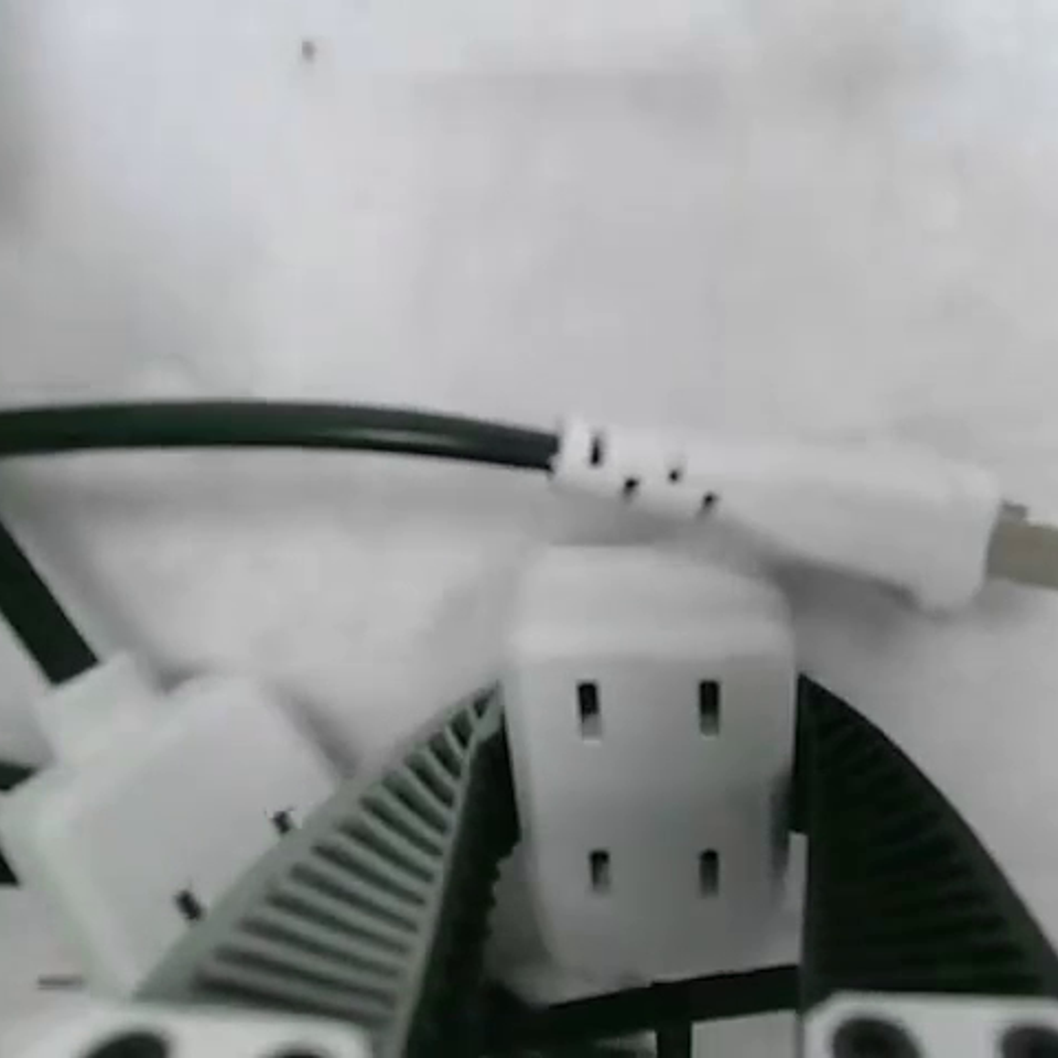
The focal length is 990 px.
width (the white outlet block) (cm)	2.8
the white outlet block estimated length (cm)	4.8
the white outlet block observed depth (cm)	9.9
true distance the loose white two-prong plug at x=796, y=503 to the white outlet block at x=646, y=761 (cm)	3.0
